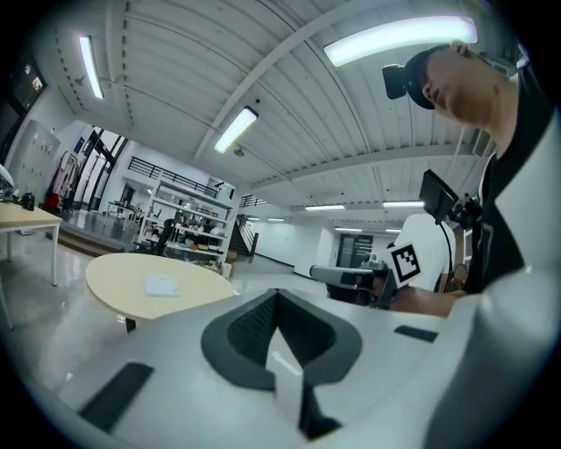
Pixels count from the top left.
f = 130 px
> Which has the larger distance to the camera, the book at (161,285) or point (322,195)?
1. point (322,195) 2. the book at (161,285)
1.
> Checking: how far is point (315,226) from my camera right now?
1. 9.34 m 2. 5.12 m 3. 17.05 m
2.
> the depth at point (376,199)?
1. 1.98 m 2. 3.08 m 3. 1.27 m 4. 0.81 m
2.
